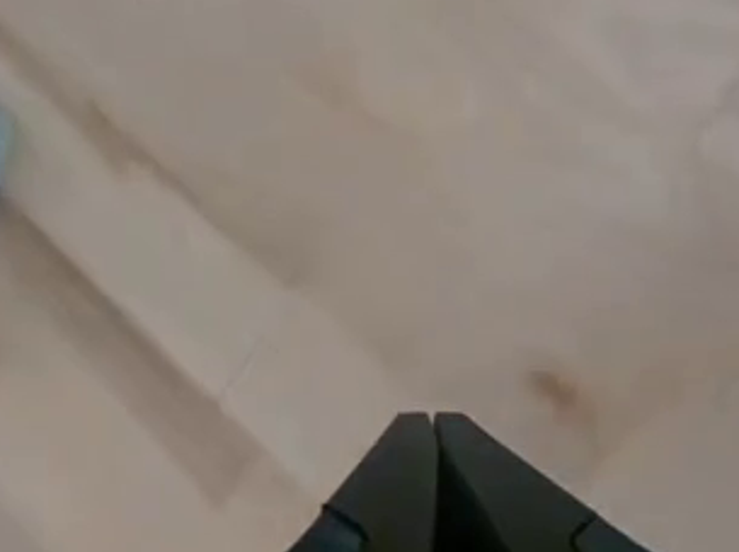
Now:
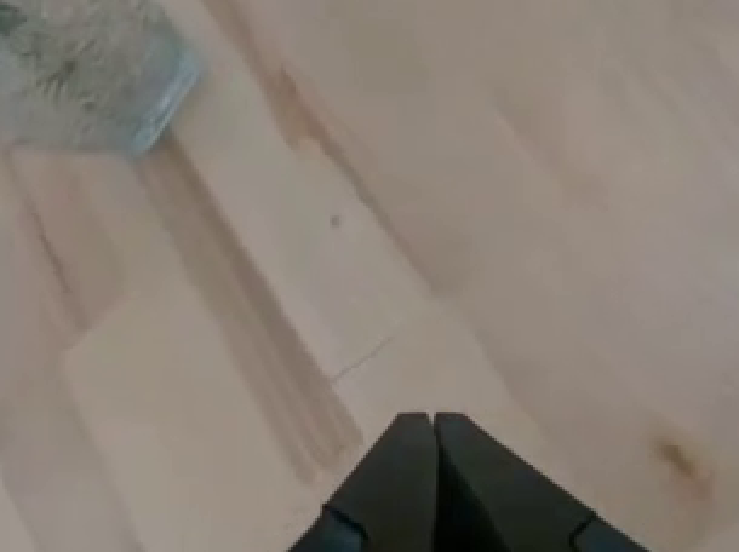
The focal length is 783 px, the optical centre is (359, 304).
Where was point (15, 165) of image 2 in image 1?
out of view
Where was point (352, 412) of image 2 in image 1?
[246, 425]
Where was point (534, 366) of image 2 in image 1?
[401, 334]
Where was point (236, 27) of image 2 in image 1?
[35, 68]
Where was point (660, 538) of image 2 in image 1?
[559, 471]
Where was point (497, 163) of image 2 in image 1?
[316, 140]
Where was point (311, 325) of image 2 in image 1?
[184, 349]
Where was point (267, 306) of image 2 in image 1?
[139, 340]
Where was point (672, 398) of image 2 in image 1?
[536, 331]
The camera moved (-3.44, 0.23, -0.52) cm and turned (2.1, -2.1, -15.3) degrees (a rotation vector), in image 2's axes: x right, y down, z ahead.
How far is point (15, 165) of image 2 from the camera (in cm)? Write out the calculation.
In image 1: out of view, so can't triangulate
Estimated depth: about 33.0 cm
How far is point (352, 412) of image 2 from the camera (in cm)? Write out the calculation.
In image 1: (246, 425)
Lens distortion: small
With the camera's turn undone = (246, 425) rotated by (-2.1, 2.1, 15.3) degrees = (243, 423)
Parallax in x = 243 - 352 = -109 px
Pixels from centre = 243 - 359 = -116 px
Depth = (focal length * move right - pixels from centre * move ahead) / parallax = (783 * (-3.44) - (-116) * (-0.52)) / (-109) = (-2693.52 - 60.32) / (-109) = -2753.84 / (-109) = 25.3 cm
